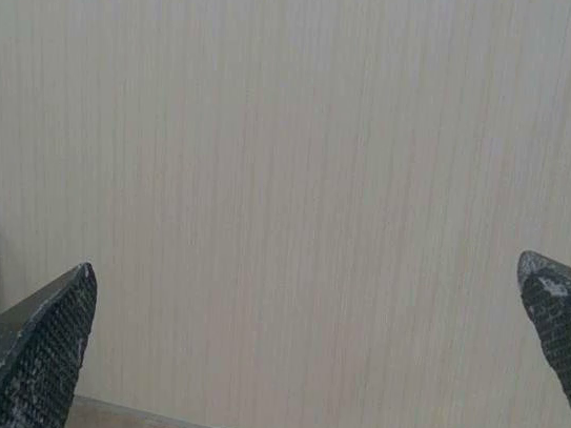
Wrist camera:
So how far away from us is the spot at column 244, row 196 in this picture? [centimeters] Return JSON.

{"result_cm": 85.5}

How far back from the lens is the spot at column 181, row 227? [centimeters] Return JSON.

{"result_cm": 88.2}

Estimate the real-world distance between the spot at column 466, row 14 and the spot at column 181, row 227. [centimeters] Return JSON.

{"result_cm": 50.9}

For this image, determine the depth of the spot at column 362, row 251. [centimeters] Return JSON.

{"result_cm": 83.8}

